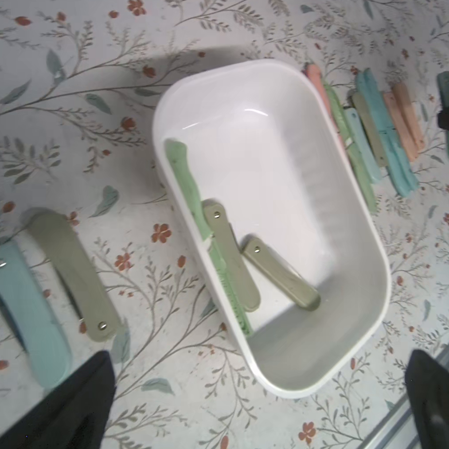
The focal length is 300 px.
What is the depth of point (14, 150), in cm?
22.2
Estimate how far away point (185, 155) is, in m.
0.268
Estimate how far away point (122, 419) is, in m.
0.223
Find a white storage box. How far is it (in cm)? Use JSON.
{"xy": [248, 117], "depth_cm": 32.0}
